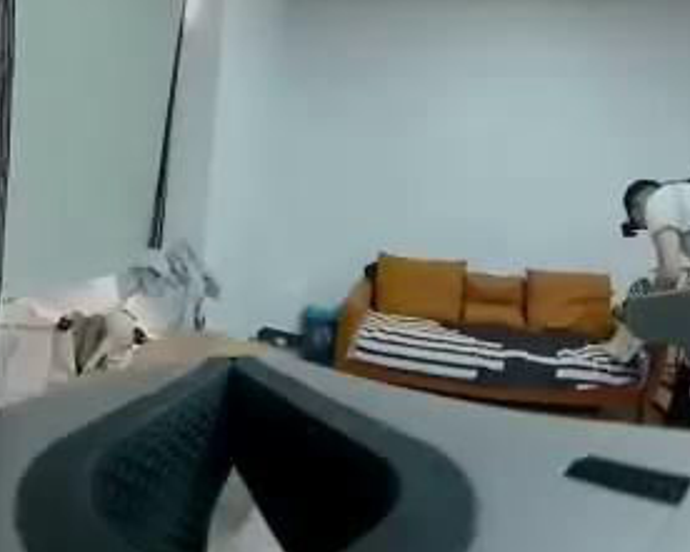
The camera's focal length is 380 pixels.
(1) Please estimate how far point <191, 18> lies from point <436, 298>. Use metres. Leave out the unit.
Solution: 2.05
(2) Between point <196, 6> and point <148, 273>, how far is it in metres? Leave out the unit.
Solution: 1.31
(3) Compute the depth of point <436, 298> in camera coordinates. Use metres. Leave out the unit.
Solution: 2.33
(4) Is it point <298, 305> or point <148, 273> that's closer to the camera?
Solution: point <148, 273>
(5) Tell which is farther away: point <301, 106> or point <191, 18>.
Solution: point <301, 106>
